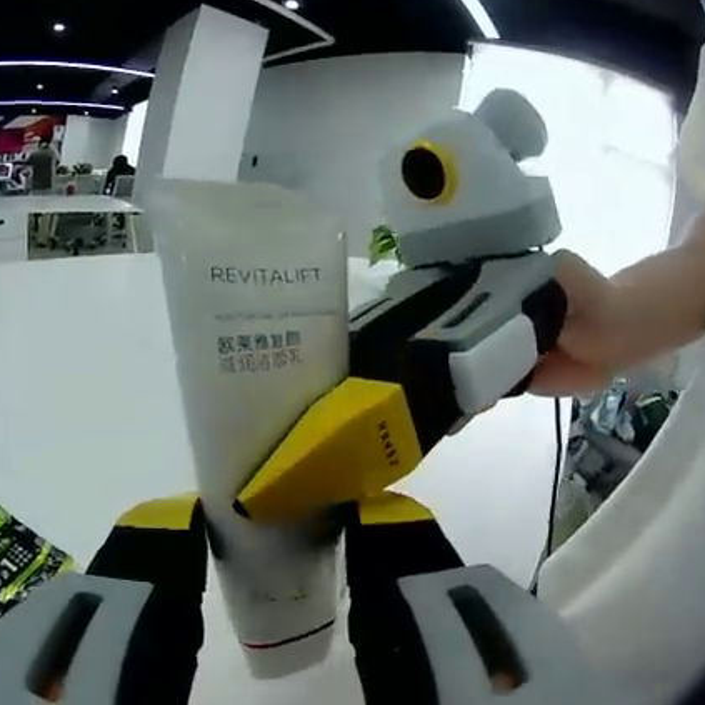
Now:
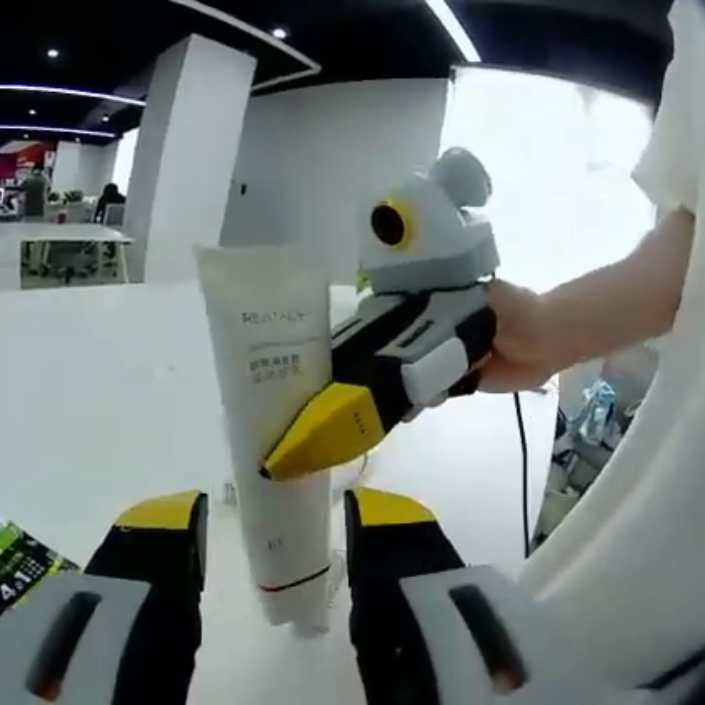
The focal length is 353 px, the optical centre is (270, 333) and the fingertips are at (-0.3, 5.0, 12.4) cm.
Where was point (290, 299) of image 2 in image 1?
[290, 251]
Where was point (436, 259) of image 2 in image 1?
[486, 217]
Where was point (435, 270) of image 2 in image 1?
[486, 232]
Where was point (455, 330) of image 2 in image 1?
[521, 306]
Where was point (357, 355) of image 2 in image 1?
[384, 342]
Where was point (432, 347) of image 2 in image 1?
[491, 328]
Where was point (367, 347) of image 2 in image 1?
[399, 330]
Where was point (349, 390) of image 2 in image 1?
[373, 389]
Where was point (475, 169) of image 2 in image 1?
[529, 112]
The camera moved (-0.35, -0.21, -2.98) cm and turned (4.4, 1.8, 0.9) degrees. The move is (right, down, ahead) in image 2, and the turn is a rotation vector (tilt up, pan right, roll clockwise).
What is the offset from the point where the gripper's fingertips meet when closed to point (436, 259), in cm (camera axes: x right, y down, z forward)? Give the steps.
Match in image 1: (486, 217)
Lens distortion: too large to triangulate
Depth by eye ≈ 16.5 cm
Right of the camera ≈ 8.5 cm
Down from the camera ≈ -3.8 cm
From the fingertips = (right, down, depth) - fingertips = (8.5, -3.8, 16.5) - (-0.3, 5.0, 12.4) = (8.8, -8.8, 4.1) cm
Between the fingers? no
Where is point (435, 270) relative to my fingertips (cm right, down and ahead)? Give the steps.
Match in image 1: (486, 232)
Lens distortion: too large to triangulate
Depth by eye ≈ 17.0 cm
Right of the camera ≈ 8.7 cm
Down from the camera ≈ -3.3 cm
From the fingertips = (right, down, depth) - fingertips = (8.7, -3.3, 17.0) - (-0.3, 5.0, 12.4) = (9.0, -8.3, 4.6) cm
Between the fingers? no
